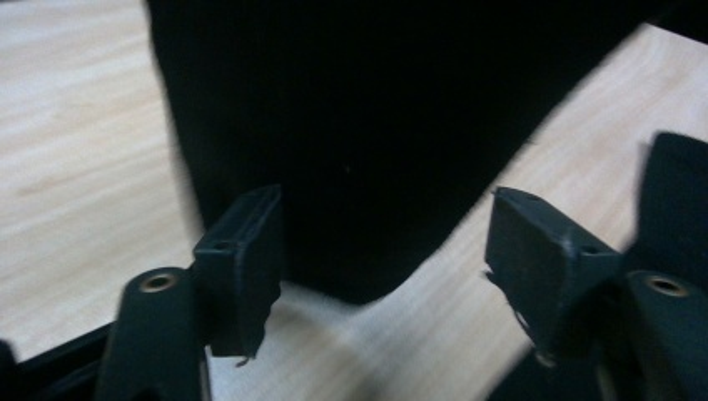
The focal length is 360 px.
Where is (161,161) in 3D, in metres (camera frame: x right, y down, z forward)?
(-0.105, -0.022, 0.196)

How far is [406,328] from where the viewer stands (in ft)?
0.47

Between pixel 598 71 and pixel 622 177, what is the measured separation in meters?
0.14

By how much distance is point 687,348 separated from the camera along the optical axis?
0.05m

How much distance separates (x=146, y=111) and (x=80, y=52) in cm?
10.0

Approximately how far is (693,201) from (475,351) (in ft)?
0.53

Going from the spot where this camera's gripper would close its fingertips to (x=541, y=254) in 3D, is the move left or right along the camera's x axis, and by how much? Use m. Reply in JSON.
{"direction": "right", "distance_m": 0.032}

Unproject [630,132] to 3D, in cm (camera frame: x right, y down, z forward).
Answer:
(18.8, -4.6, 24.5)

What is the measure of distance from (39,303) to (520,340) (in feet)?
0.62

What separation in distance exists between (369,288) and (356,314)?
0.039ft

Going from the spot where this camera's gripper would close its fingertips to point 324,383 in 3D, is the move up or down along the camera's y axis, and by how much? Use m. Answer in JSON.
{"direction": "down", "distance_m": 0.058}

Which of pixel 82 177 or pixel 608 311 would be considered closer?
pixel 608 311

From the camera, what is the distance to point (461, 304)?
0.501 ft

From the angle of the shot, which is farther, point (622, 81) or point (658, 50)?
point (658, 50)

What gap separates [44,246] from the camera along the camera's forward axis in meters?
0.16

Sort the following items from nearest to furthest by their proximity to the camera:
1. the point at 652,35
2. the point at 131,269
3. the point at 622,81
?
the point at 131,269 < the point at 622,81 < the point at 652,35

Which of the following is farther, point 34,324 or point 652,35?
point 652,35

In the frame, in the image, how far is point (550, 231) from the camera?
0.255ft

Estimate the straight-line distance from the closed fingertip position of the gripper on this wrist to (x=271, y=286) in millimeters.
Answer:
42

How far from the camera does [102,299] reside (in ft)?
0.47

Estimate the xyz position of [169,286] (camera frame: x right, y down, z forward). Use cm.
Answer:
(-3.4, 1.6, 6.6)

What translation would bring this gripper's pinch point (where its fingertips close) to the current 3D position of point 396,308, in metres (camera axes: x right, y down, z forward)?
(0.008, 0.037, 0.036)

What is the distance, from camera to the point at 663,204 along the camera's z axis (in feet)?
0.65

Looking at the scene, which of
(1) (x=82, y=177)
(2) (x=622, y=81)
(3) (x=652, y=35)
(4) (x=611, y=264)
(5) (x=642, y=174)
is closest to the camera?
(4) (x=611, y=264)

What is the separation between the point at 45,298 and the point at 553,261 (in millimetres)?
178

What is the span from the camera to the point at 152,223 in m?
0.17

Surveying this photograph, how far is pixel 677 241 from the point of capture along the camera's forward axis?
18.0cm
